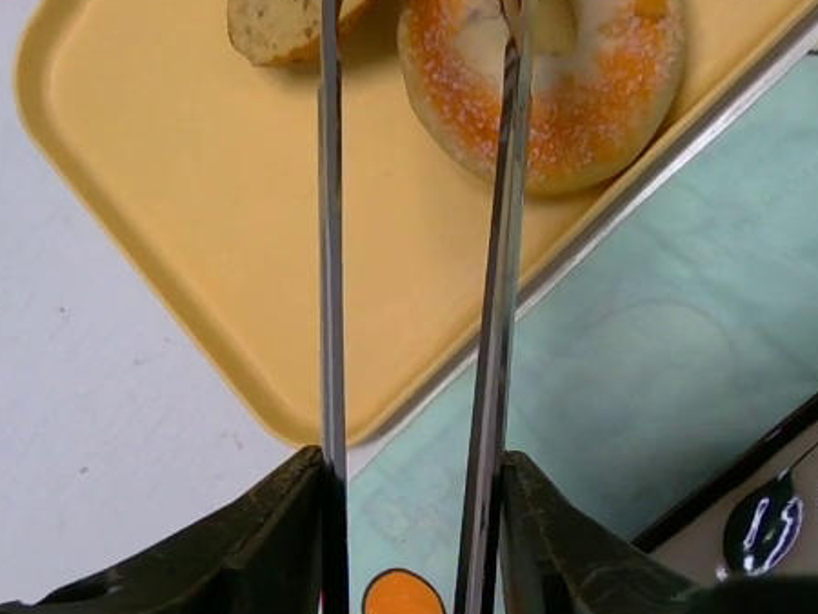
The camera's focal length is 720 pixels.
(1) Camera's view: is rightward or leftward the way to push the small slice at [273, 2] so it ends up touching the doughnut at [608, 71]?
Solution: rightward
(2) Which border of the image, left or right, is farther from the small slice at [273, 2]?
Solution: right
